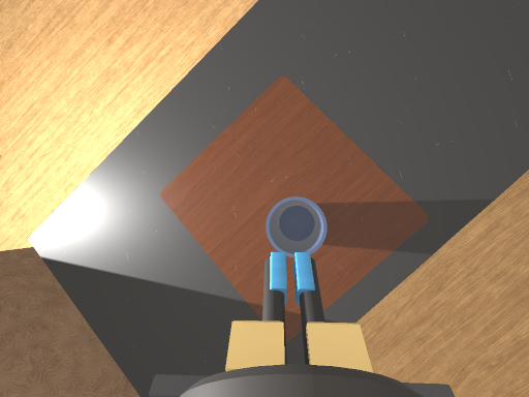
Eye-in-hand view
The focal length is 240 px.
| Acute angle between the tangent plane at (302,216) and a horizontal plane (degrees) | 0 |
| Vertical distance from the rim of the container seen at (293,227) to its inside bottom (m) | 0.12 |
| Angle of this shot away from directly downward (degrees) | 9 |
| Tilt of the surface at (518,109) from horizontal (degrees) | 0 |
